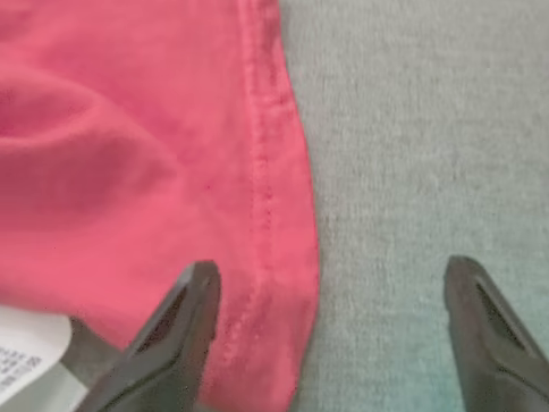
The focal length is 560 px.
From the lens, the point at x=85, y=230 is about 135 mm away.
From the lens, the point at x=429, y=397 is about 117 mm away.
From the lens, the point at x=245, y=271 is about 126 mm away.
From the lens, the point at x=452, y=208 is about 149 mm away.
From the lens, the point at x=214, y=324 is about 103 mm away.
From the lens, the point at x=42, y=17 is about 186 mm away.
